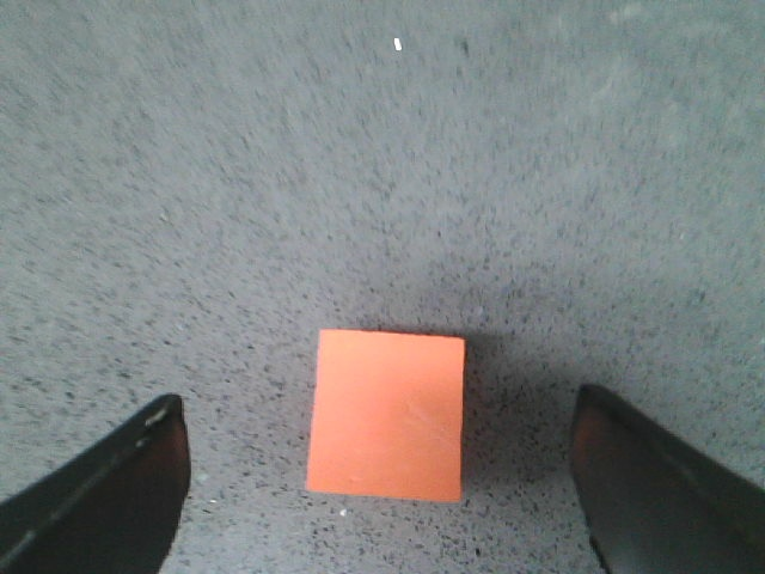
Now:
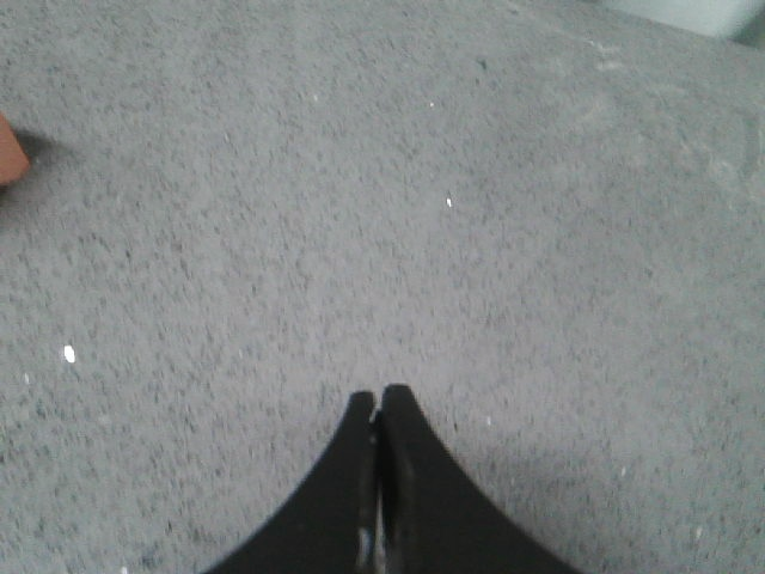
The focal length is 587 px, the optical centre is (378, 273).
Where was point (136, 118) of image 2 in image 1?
[57, 219]
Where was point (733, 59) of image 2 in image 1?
out of view
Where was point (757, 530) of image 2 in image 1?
out of view
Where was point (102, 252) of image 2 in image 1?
[43, 404]
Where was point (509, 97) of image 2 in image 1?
[501, 83]
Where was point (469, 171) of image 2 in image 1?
[460, 200]
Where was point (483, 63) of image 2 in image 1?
[463, 42]
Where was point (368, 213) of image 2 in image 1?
[344, 285]
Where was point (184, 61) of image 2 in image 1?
[102, 127]
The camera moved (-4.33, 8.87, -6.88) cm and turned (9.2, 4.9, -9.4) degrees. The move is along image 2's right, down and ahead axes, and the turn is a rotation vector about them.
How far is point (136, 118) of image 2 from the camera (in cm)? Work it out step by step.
In image 1: (57, 219)
Lens distortion: small
With the camera's turn undone = (57, 219) rotated by (-9.2, -4.9, 9.4) degrees = (-2, 255)
Shift in x = -2 − 136 = -138 px
Pixels from centre = -2 − 378 = -380 px
Depth = (focal length × move right − pixels from centre × move ahead) / shift = (587 × (-4.33) − (-380) × (-6.88)) / (-138) = (-2541.71 − 2614.4) / (-138) = -5156.11 / (-138) = 37.4 cm
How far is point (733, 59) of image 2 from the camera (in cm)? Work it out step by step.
In image 1: out of view, so can't triangulate
Depth by eye ≈ 53.1 cm
